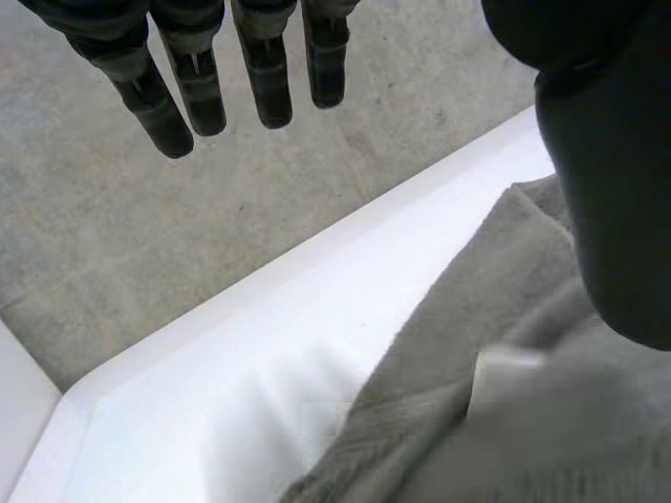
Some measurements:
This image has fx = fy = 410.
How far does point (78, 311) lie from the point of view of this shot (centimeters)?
The z-distance from the camera to point (78, 311) is 58.5 cm.

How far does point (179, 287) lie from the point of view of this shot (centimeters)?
The z-distance from the camera to point (179, 287) is 63.7 cm.

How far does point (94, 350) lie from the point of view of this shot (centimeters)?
The z-distance from the camera to point (94, 350) is 59.8 cm.

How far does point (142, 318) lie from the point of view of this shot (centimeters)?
The z-distance from the camera to point (142, 318) is 61.9 cm.

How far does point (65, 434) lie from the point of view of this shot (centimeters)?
The z-distance from the camera to point (65, 434) is 44.4 cm.

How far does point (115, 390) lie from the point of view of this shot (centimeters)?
The z-distance from the camera to point (115, 390) is 49.0 cm.

